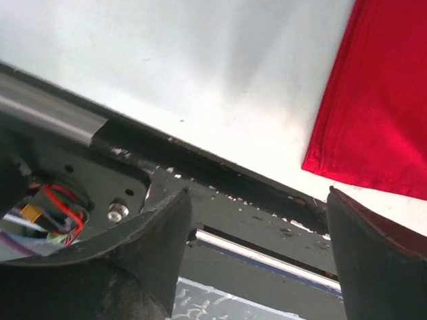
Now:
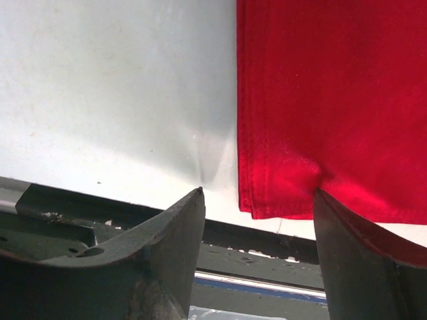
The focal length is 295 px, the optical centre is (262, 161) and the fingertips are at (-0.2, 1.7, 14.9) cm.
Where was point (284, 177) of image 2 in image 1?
[356, 132]
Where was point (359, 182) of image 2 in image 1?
[417, 147]
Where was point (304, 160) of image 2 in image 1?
[380, 114]
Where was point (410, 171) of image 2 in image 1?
out of view
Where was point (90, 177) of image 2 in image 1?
[177, 113]
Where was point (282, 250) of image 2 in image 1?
[320, 227]
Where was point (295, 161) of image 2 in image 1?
[371, 116]
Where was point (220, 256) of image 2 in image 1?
[262, 223]
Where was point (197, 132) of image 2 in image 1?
[294, 78]
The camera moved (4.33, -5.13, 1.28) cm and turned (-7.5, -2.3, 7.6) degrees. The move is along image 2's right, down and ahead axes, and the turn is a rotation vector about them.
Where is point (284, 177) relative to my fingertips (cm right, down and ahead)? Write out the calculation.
Same point in image 1: (356, 132)
Lens distortion: small
Without the rotation = (356, 132) rotated by (7.5, 2.3, -7.6) degrees = (364, 78)
Disparity in y = 78 - 177 = -99 px
Pixels from centre = 78 - 161 = -83 px
Depth = (focal length × move down - pixels from centre × move ahead) / disparity = (295 × (-5.13) - (-83) × 1.28) / (-99) = (-1513.35 - (-106.24)) / (-99) = -1407.11 / (-99) = 14.2 cm
Right of the camera = (x - centre x) × depth / focal length = (284 - 262) × 14.2 / 295 = 1.1 cm
Down from the camera = (y - centre y) × depth / focal length = (177 - 161) × 14.2 / 295 = 0.8 cm
From the fingertips = (right, down, depth) - fingertips = (1.1, 0.8, 14.2) - (-0.2, 1.7, 14.9) = (1.3, -0.9, -0.7) cm
Is that point where the fingertips would close? maybe
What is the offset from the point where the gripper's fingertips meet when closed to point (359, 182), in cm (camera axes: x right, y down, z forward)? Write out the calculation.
Same point in image 1: (417, 147)
Lens distortion: small
Without the rotation = (417, 147) rotated by (7.5, 2.3, -7.6) degrees = (430, 85)
Disparity in y = 85 - 182 = -97 px
Pixels from centre = 85 - 161 = -76 px
Depth = (focal length × move down - pixels from centre × move ahead) / disparity = (295 × (-5.13) - (-76) × 1.28) / (-97) = (-1513.35 - (-97.28)) / (-97) = -1416.07 / (-97) = 14.6 cm
Right of the camera = (x - centre x) × depth / focal length = (359 - 262) × 14.6 / 295 = 4.8 cm
Down from the camera = (y - centre y) × depth / focal length = (182 - 161) × 14.6 / 295 = 1.0 cm
From the fingertips = (right, down, depth) - fingertips = (4.8, 1.0, 14.6) - (-0.2, 1.7, 14.9) = (5.0, -0.7, -0.3) cm
Is that point where the fingertips would close? maybe
